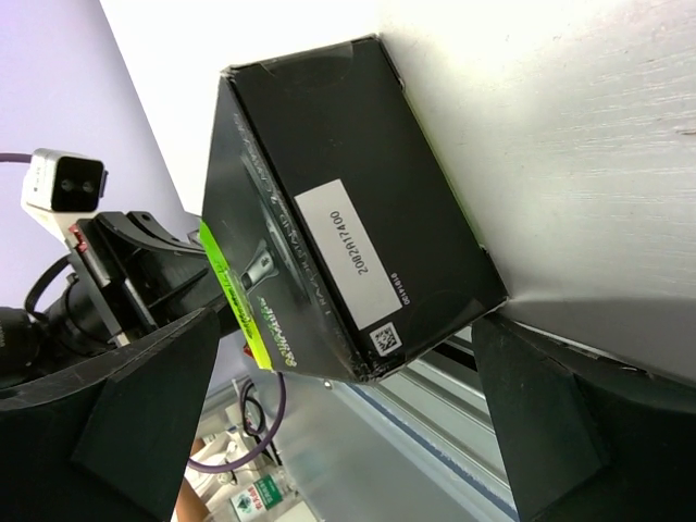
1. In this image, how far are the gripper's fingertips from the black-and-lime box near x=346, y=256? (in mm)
Looks like 36 millimetres.
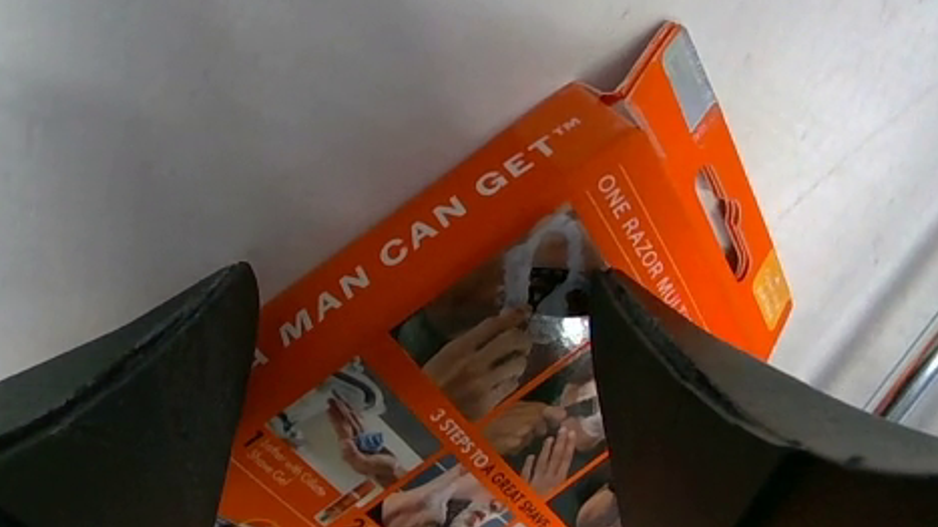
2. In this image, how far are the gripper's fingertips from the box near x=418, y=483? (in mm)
Looks like 43 millimetres.
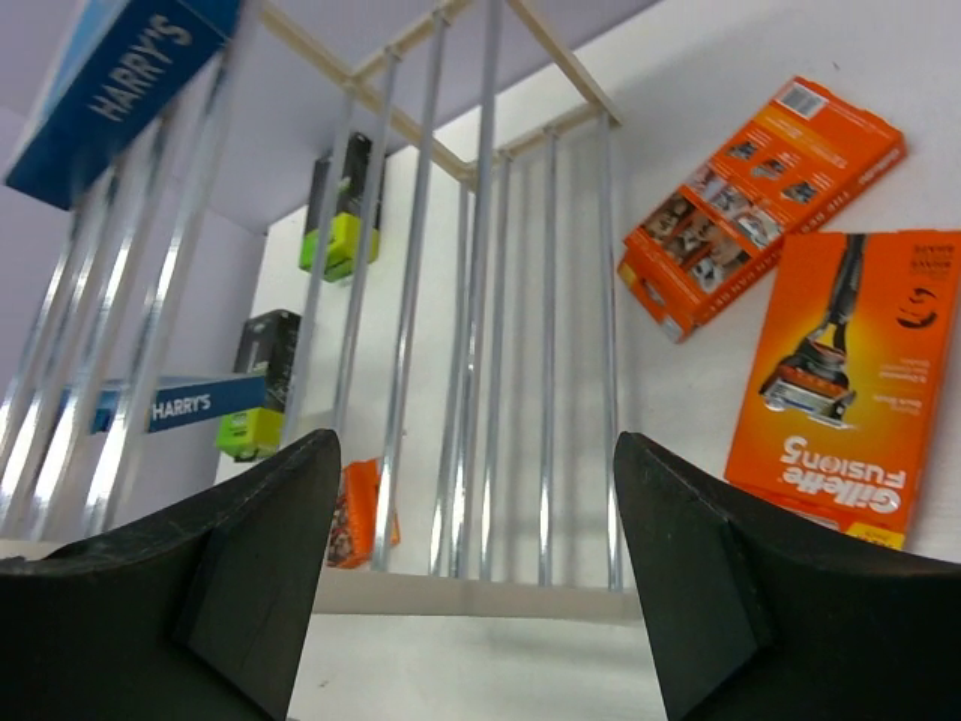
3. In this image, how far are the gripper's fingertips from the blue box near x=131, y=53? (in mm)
Looks like 213 millimetres.
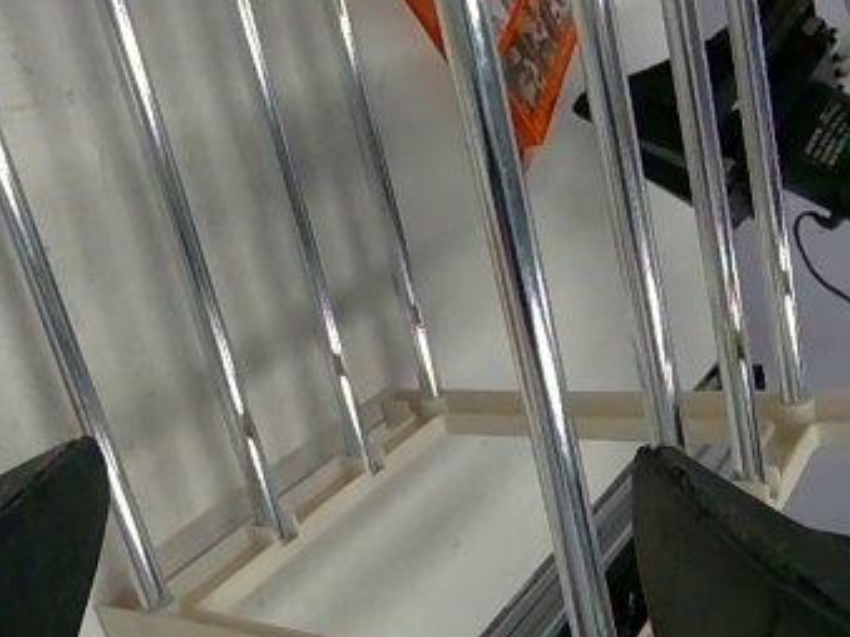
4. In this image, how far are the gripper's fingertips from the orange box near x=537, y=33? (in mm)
Looks like 443 millimetres.
